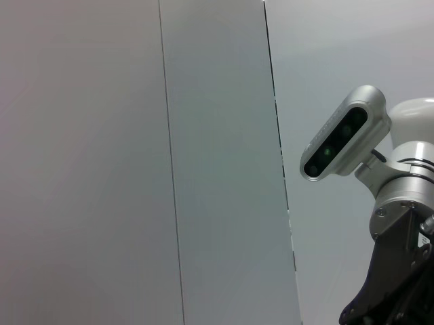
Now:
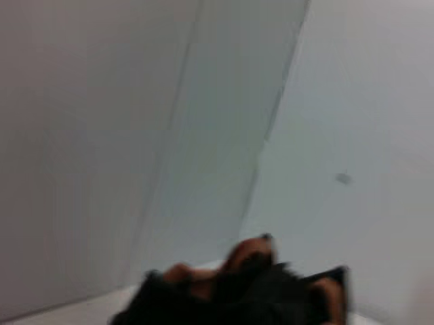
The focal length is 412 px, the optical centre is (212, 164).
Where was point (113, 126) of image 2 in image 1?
[118, 255]
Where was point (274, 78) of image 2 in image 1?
[266, 151]
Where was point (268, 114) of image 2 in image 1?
[274, 186]
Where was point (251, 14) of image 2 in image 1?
[221, 102]
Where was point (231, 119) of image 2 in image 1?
[238, 204]
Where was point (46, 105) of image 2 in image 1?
[41, 260]
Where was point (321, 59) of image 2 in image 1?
[304, 117]
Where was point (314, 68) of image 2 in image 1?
[300, 127]
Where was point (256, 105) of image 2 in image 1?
[258, 181]
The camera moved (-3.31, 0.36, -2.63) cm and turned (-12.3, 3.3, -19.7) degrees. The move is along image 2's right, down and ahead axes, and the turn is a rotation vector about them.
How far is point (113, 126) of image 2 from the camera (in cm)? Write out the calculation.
Same point in image 1: (118, 255)
Lens distortion: small
Corrected for the turn = (118, 255) rotated by (12.3, -3.3, 19.7) degrees = (84, 127)
Shift in x = 84 - 113 = -29 px
Pixels from centre = 84 - 212 = -128 px
Depth = (focal length * move right - pixels from centre * move ahead) / shift = (412 * (-3.31) - (-128) * (-2.63)) / (-29) = (-1363.72 - 336.64) / (-29) = -1700.36 / (-29) = 58.6 cm
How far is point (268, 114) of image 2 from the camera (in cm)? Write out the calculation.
Same point in image 1: (274, 186)
Lens distortion: small
Corrected for the turn = (274, 186) rotated by (12.3, -3.3, 19.7) degrees = (255, 115)
Shift in x = 255 - 268 = -13 px
Pixels from centre = 255 - 212 = 43 px
Depth = (focal length * move right - pixels from centre * move ahead) / shift = (412 * (-3.31) - 43 * (-2.63)) / (-13) = (-1363.72 - (-113.09)) / (-13) = -1250.63 / (-13) = 96.2 cm
